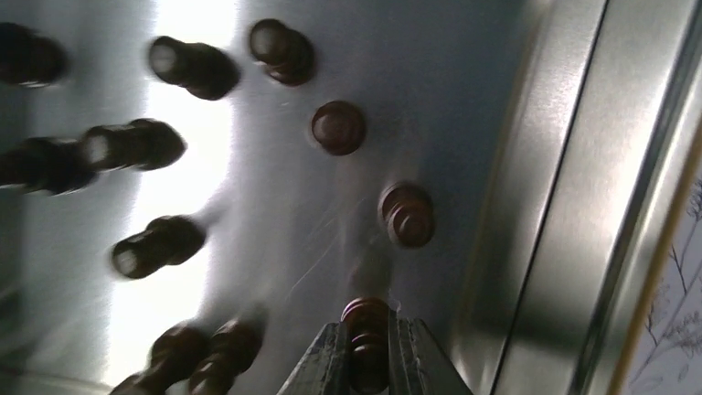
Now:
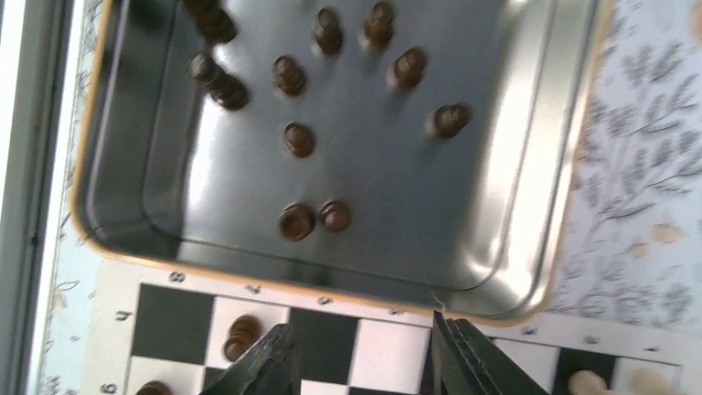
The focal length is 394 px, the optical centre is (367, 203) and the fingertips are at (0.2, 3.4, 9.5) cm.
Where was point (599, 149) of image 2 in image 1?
[672, 243]
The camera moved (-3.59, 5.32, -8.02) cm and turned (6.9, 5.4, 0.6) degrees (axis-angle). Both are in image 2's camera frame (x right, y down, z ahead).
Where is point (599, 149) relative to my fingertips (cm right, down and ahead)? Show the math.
In image 1: (672, 243)
Lens distortion: small
Corrected for the turn = (672, 243) rotated by (-6.9, -5.4, -0.6) degrees = (622, 285)
Disparity in y = 285 - 149 = 136 px
Pixels from centre = 285 - 203 = 82 px
Depth = (focal length × move down - pixels from centre × move ahead) / disparity = (394 × 5.32 - 82 × (-8.02)) / 136 = (2096.08 - (-657.64)) / 136 = 2753.72 / 136 = 20.2 cm
Right of the camera = (x - centre x) × depth / focal length = (599 - 367) × 20.2 / 394 = 11.9 cm
Down from the camera = (y - centre y) × depth / focal length = (149 - 203) × 20.2 / 394 = -2.8 cm
Offset = (right, down, depth) - fingertips = (11.9, -2.8, 20.2) - (0.2, 3.4, 9.5) = (11.7, -6.2, 10.7) cm
If I closed now, would that point be between the fingertips? no
